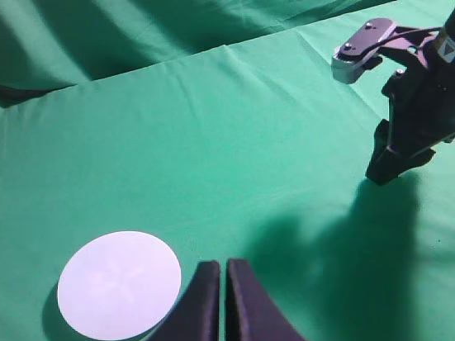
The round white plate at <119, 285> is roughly 11.8 centimetres across.
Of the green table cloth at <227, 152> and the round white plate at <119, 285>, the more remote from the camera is the green table cloth.
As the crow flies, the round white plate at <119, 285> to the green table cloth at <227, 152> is 21.6 centimetres.
